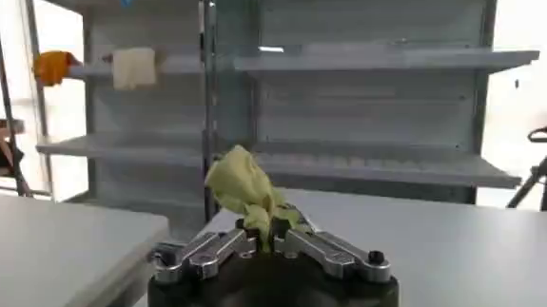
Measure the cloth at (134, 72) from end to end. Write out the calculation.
Real size ~ 14.8 cm
Edge pixels: (133, 49), (135, 87)
Size in the image = sqrt((135 - 133)**2 + (87 - 49)**2) = 38 px
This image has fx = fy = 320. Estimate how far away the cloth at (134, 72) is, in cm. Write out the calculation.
Distance = focal length * real size / size in the image = 320 * 14.8 / 38 = 124.6 cm
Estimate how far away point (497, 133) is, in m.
1.258
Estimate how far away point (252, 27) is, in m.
1.369
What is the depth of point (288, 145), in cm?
137.3
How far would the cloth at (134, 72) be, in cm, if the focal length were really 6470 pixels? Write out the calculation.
Distance = focal length * real size / size in the image = 6470 * 14.8 / 38 = 2519.9 cm
